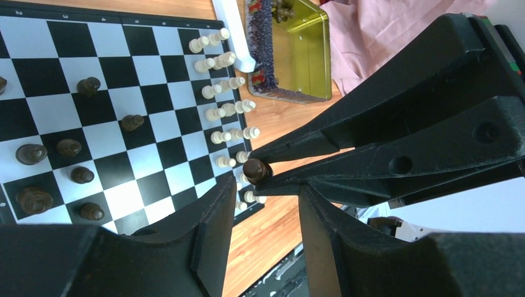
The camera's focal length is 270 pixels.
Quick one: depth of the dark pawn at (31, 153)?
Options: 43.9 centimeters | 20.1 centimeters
20.1 centimeters
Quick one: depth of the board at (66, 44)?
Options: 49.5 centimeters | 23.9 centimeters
23.9 centimeters
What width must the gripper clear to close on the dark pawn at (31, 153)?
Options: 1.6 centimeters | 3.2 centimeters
1.6 centimeters
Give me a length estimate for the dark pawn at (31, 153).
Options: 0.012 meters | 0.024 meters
0.024 meters
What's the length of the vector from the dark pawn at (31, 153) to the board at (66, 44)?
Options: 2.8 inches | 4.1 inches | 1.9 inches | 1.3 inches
4.1 inches
